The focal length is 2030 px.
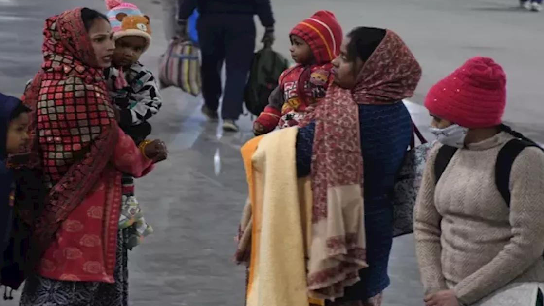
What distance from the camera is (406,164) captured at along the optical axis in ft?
24.8

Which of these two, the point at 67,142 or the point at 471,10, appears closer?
the point at 67,142

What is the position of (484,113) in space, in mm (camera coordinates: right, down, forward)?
(683, -126, 6503)

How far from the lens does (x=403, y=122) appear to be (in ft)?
24.4

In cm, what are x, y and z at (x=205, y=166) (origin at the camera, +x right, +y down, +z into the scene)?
(-54, 11, 1639)

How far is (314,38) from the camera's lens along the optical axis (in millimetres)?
8151

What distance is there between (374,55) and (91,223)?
1479 mm

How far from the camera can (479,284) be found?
6493 millimetres

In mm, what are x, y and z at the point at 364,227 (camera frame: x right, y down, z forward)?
(331, 267, 7282)

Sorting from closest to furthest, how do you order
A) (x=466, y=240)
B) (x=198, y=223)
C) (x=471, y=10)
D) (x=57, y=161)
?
(x=466, y=240), (x=57, y=161), (x=198, y=223), (x=471, y=10)

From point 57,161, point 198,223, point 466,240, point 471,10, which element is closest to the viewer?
point 466,240

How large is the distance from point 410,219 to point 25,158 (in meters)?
1.49

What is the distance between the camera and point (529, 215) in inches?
246

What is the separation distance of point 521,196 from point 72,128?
2.12 metres

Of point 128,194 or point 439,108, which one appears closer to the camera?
point 439,108

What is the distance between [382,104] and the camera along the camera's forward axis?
7.27m

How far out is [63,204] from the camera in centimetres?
783

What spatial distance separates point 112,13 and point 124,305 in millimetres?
1234

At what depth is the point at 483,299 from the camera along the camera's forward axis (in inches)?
260

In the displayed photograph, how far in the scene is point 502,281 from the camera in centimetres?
646

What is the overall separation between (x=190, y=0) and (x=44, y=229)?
10.3 m

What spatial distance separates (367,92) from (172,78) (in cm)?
1160

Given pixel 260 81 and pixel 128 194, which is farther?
pixel 260 81
